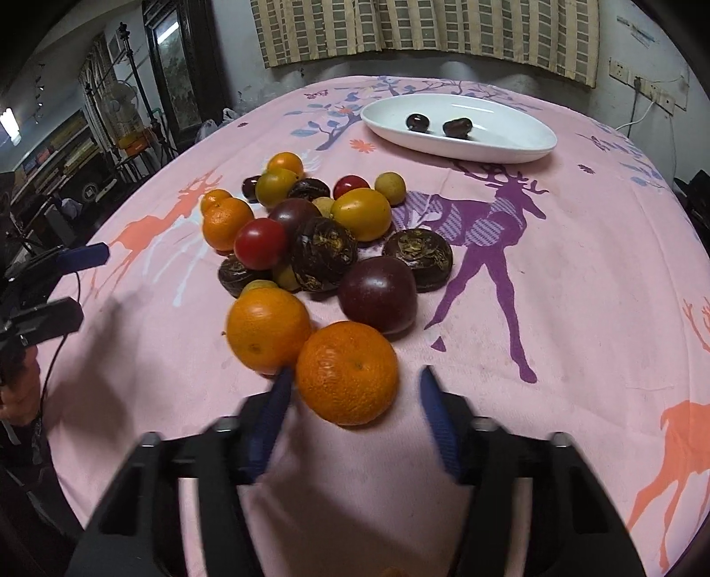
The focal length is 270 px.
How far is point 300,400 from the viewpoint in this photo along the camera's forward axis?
12.4 cm

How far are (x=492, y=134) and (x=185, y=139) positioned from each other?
191.4cm

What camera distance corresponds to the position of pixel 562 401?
3.94 inches

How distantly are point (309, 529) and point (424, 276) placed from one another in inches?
5.47

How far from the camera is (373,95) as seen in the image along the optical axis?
0.435 meters

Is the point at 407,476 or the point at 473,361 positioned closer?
the point at 407,476

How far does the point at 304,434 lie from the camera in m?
0.114

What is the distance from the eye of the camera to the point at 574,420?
0.303 feet

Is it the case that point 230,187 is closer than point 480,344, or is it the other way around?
point 480,344

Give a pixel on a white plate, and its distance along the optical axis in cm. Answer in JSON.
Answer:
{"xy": [533, 149], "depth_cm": 19.1}

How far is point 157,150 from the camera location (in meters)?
1.595

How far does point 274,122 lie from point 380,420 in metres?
0.508

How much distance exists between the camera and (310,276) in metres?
0.144

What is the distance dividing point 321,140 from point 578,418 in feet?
1.289

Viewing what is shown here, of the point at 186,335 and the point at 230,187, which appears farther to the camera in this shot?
the point at 230,187

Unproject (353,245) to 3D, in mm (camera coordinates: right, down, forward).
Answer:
(-2, -33, 158)

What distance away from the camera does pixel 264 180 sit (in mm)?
212

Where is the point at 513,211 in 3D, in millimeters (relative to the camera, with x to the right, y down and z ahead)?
(125, -72, 184)
